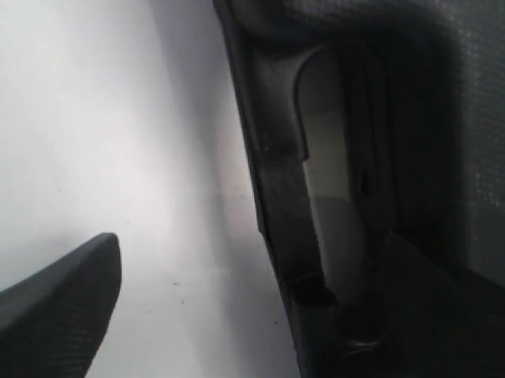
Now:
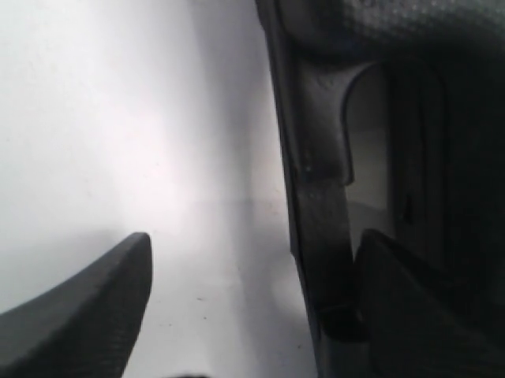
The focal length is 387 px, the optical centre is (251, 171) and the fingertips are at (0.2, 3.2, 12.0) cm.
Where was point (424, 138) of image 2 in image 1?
[373, 115]
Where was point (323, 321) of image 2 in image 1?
[292, 290]
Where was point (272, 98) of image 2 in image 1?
[231, 85]
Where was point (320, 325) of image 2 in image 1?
[290, 295]
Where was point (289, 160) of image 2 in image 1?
[250, 143]
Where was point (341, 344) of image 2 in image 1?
[310, 309]
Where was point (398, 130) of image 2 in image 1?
[353, 111]
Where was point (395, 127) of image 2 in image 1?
[350, 109]
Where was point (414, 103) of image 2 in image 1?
[364, 85]
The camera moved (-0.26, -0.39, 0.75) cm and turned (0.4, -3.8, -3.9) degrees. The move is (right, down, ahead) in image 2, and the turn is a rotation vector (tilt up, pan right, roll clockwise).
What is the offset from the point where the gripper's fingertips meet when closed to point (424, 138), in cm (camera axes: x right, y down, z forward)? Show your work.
Same point in image 1: (373, 115)
Lens distortion: small
With the camera's turn undone = (373, 115) rotated by (-0.4, 3.8, 3.9) degrees = (405, 126)
Parallax in x = 405 − 424 = -19 px
Pixels from centre = 405 − 251 = 154 px
Depth = (focal length × move right − pixels from centre × move ahead) / parallax = (387 × (-0.26) − 154 × 0.75) / (-19) = (-100.62 − 115.5) / (-19) = -216.12 / (-19) = 11.4 cm
Right of the camera = (x − centre x) × depth / focal length = (424 − 251) × 11.4 / 387 = 5.1 cm
Down from the camera = (y − centre y) × depth / focal length = (138 − 171) × 11.4 / 387 = -1.0 cm
Offset = (right, down, depth) − fingertips = (5.1, -1.0, 11.4) − (0.2, 3.2, 12.0) = (4.9, -4.2, -0.6) cm
Would the fingertips close on that exact spot? no
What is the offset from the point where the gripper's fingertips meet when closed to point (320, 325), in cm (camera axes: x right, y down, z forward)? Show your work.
Same point in image 1: (290, 295)
Lens distortion: small
With the camera's turn undone = (290, 295) rotated by (-0.4, 3.8, 3.9) degrees = (307, 302)
Parallax in y = 302 − 325 = -23 px
Pixels from centre = 302 − 171 = 131 px
Depth = (focal length × move down − pixels from centre × move ahead) / parallax = (387 × (-0.39) − 131 × 0.75) / (-23) = (-150.93 − 98.25) / (-23) = -249.18 / (-23) = 10.8 cm
Right of the camera = (x − centre x) × depth / focal length = (320 − 251) × 10.8 / 387 = 1.9 cm
Down from the camera = (y − centre y) × depth / focal length = (325 − 171) × 10.8 / 387 = 4.3 cm
Offset = (right, down, depth) − fingertips = (1.9, 4.3, 10.8) − (0.2, 3.2, 12.0) = (1.7, 1.1, -1.2) cm
Would the fingertips close on that exact spot? yes
